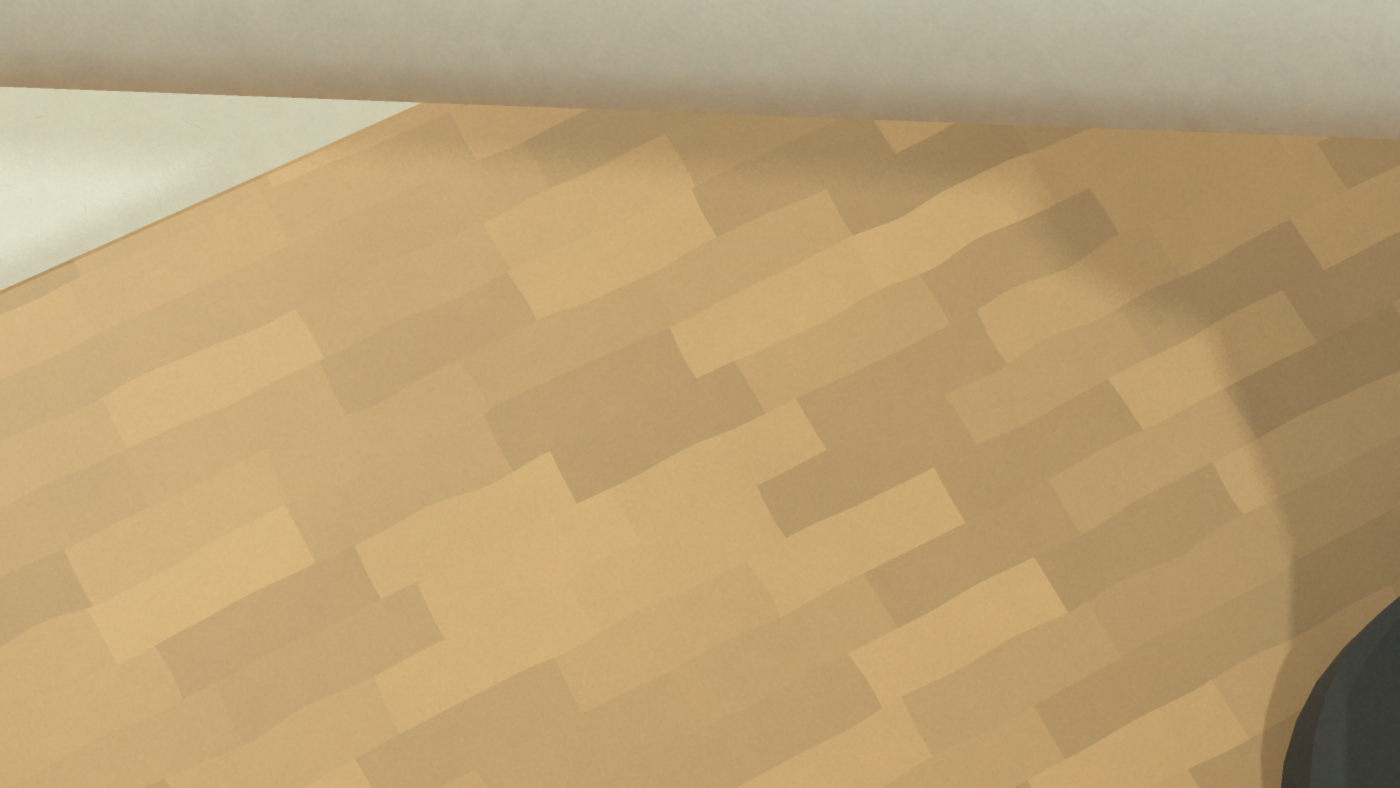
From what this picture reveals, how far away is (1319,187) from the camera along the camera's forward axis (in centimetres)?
69.4

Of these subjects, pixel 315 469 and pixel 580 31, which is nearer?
pixel 580 31

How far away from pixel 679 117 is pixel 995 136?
0.273 ft

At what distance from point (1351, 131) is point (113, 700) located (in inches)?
16.72

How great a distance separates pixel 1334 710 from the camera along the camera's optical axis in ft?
1.992

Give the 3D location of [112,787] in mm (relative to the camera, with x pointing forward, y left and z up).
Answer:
(617, 137, -92)

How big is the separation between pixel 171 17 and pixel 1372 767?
0.402m

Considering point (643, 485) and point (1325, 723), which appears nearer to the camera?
point (1325, 723)

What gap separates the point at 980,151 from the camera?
692mm

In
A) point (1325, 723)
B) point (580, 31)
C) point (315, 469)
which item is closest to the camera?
point (580, 31)

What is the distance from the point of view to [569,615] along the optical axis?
0.639 m

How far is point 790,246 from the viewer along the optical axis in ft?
2.227

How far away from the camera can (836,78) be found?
0.267 meters

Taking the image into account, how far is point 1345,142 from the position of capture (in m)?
0.699

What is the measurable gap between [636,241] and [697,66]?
408mm

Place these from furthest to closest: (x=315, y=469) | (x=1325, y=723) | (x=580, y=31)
(x=315, y=469), (x=1325, y=723), (x=580, y=31)

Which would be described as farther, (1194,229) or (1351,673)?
(1194,229)

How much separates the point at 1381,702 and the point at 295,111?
3.341 feet

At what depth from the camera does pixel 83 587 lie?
63.5cm

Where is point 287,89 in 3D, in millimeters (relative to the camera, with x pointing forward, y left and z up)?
(296, 46, 34)

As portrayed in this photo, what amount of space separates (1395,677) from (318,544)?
257 mm

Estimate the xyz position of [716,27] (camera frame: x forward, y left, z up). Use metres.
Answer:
(0.263, -0.002, 0.037)

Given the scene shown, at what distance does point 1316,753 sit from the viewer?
605 mm
